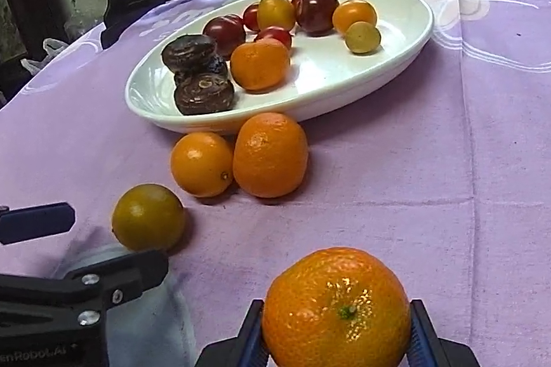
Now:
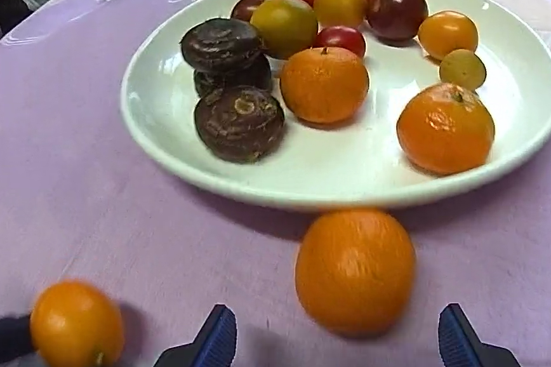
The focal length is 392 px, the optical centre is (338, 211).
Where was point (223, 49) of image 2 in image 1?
[187, 52]
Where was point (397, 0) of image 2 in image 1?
[313, 1]
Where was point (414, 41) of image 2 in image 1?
[334, 30]
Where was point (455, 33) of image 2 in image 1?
[356, 14]
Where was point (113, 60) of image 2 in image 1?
[116, 87]
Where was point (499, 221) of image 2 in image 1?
[388, 124]
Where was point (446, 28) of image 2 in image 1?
[349, 12]
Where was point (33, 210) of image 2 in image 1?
[64, 187]
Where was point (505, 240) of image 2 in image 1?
[392, 134]
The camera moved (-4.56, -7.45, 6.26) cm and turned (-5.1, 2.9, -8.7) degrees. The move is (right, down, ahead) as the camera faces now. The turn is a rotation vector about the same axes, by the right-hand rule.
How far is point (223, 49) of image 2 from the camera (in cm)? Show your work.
In image 1: (187, 52)
Lens distortion: too large to triangulate
Depth by eye ≈ 17.2 cm
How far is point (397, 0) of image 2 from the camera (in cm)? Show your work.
In image 1: (313, 1)
Lens distortion: too large to triangulate
Depth by eye ≈ 22.5 cm
